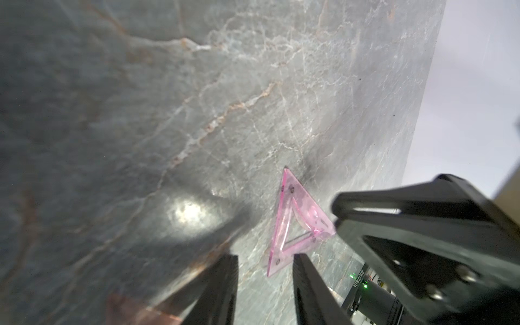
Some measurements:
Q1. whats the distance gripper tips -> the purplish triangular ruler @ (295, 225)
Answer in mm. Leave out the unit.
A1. 49

